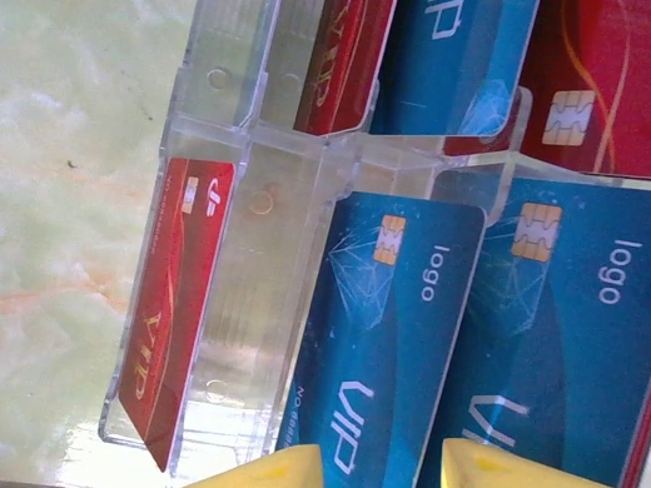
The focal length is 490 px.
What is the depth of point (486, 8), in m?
0.10
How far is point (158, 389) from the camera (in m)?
0.14
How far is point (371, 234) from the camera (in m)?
0.12
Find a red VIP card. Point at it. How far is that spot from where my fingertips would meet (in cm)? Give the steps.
Where the fingertips would meet: pixel (381, 464), depth ≈ 9.3 cm
Red VIP card: pixel (177, 298), depth ≈ 14.1 cm
Forward = object depth - fingertip depth = 14.1 - 9.3 = 4.8 cm
Right of the fingertips ≈ -5.8 cm
Down from the fingertips ≈ -2.9 cm
Distance = sqrt(forward^2 + right^2 + down^2) = sqrt(4.8^2 + (-5.8)^2 + (-2.9)^2) = 8.1 cm
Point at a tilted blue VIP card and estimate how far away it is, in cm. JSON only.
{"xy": [388, 335], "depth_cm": 10.7}
